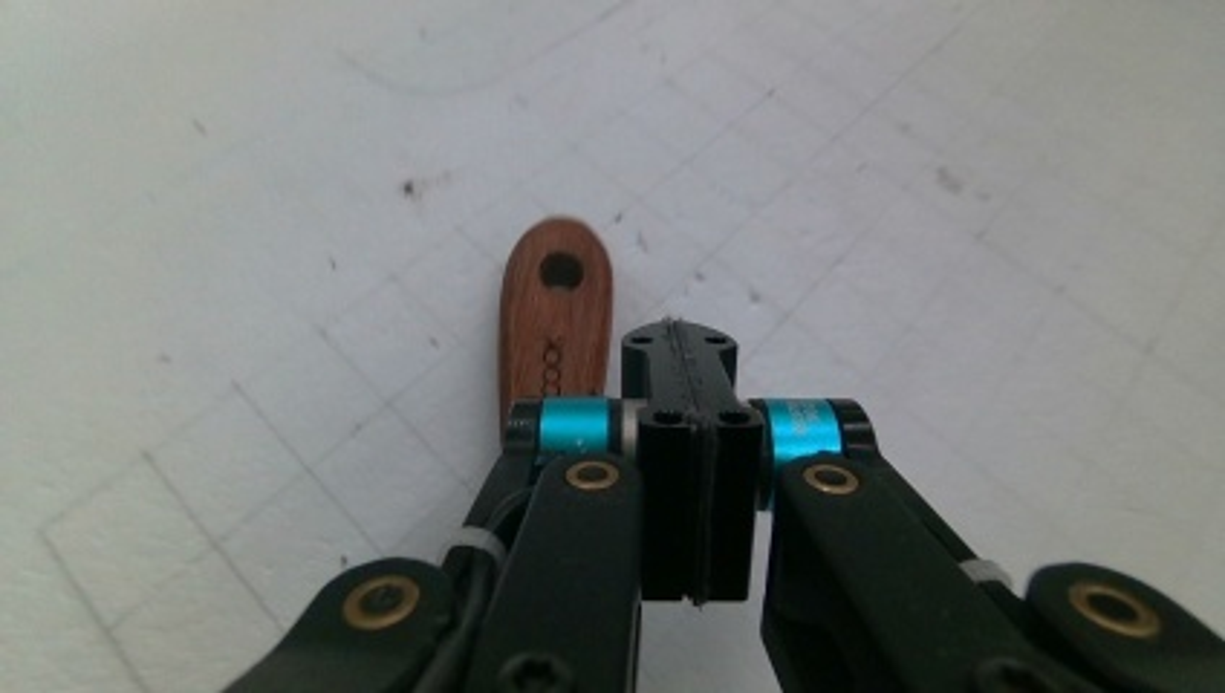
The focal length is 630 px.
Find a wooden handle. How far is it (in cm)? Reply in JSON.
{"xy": [556, 324], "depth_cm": 12.2}
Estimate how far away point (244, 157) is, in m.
0.155
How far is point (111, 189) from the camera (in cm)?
14.7
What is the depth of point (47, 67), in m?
0.163
